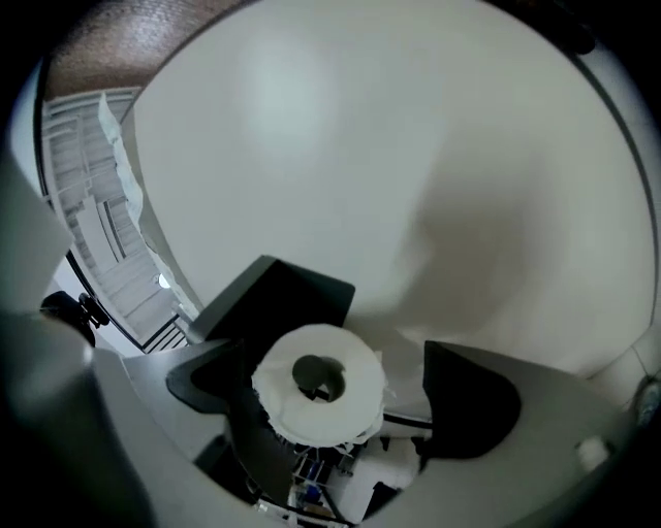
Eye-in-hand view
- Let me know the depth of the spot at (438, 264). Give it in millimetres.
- 98 millimetres
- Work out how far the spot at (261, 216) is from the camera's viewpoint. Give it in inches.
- 4.9 inches
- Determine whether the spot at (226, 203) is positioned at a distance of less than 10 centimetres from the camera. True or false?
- False
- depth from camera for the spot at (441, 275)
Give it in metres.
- 0.102 metres
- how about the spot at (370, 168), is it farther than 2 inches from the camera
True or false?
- True
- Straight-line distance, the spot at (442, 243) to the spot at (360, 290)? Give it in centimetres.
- 7.6 centimetres
